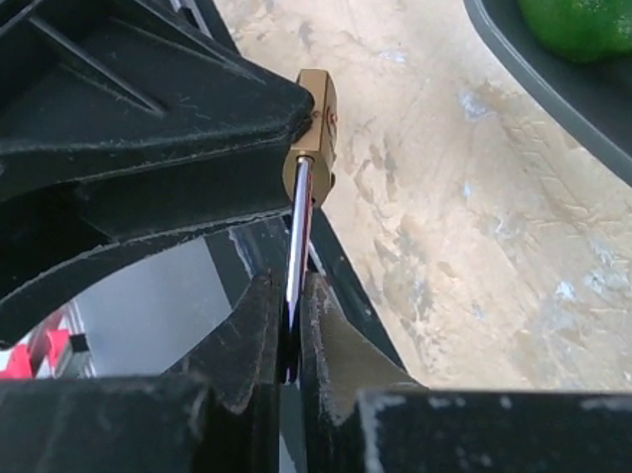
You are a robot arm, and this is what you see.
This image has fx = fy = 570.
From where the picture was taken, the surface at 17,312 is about 176 mm away.
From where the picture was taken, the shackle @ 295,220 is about 132 mm away.
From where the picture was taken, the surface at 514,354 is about 312 mm away.
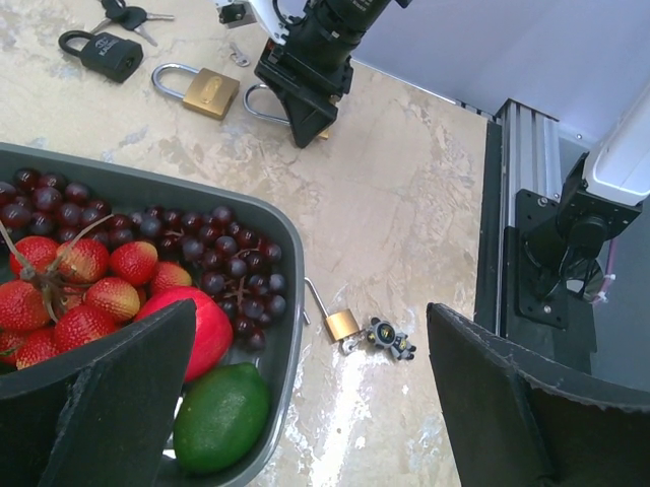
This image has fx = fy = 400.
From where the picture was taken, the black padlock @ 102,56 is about 458 mm away.
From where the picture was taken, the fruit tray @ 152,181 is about 363 mm away.
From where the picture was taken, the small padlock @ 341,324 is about 404 mm away.
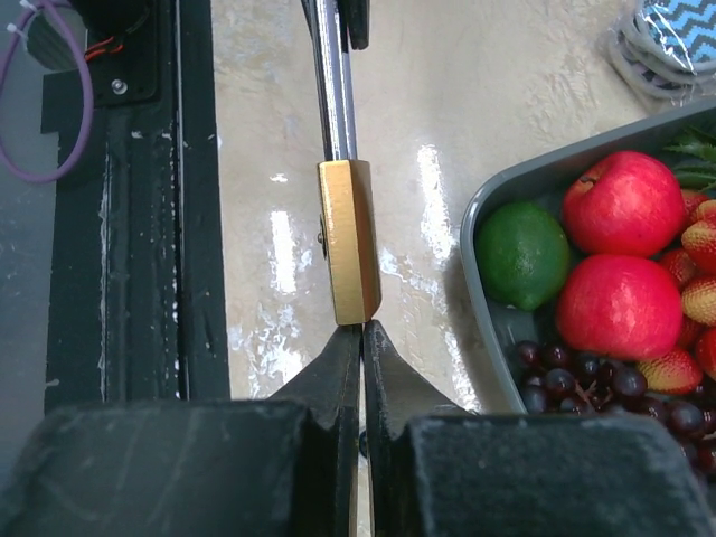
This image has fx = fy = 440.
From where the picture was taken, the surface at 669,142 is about 336 mm away.
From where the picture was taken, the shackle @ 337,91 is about 125 mm away.
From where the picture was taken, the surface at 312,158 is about 396 mm away.
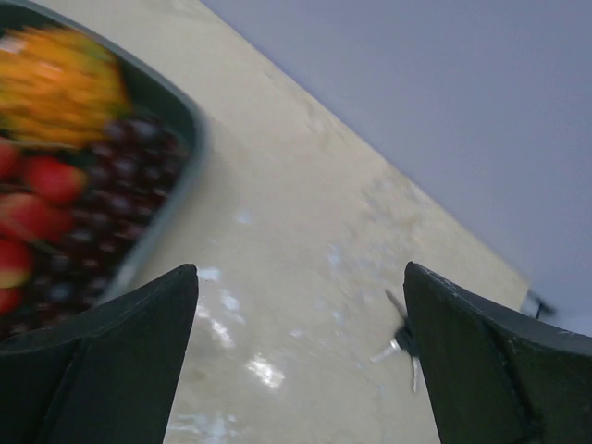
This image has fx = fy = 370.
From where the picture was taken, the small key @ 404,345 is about 402 mm away.
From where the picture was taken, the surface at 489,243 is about 467 mm away.
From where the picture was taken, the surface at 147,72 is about 336 mm away.
